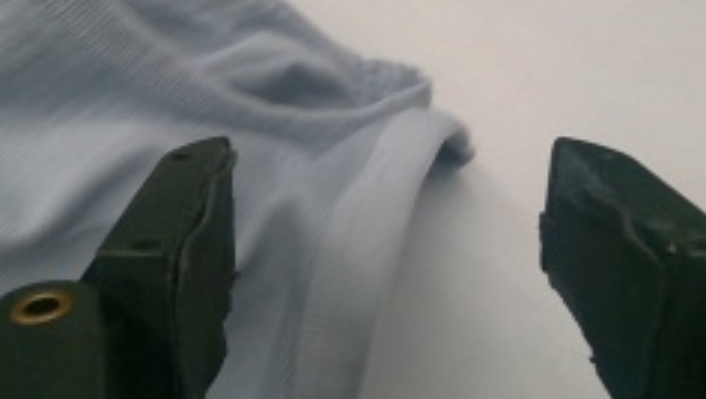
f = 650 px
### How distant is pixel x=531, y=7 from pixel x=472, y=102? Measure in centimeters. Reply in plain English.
Somewhere around 7.3 centimeters.

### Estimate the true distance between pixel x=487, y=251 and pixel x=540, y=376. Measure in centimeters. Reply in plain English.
It's about 4.1 centimeters.

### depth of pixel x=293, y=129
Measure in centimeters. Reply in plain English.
Roughly 18.9 centimeters.

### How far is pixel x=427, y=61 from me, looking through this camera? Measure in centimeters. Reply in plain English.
Approximately 26.0 centimeters.

